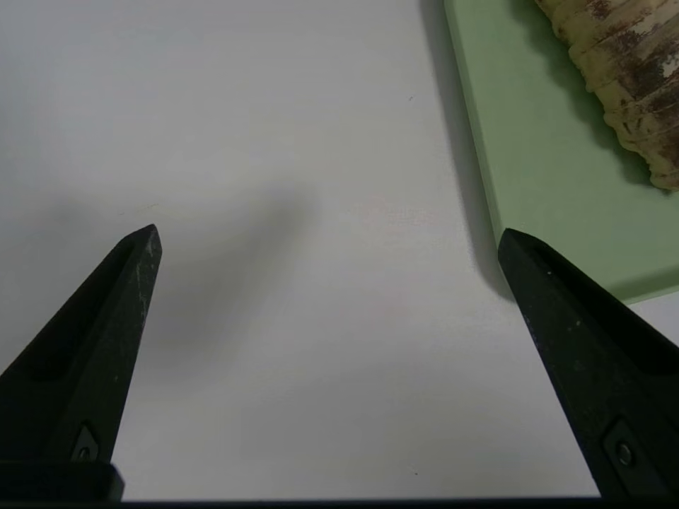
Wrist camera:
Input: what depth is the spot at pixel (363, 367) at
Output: Somewhere near 208 mm.
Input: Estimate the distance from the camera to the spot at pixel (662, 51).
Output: Looks like 195 mm.
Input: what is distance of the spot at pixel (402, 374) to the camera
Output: Maybe 212 mm.
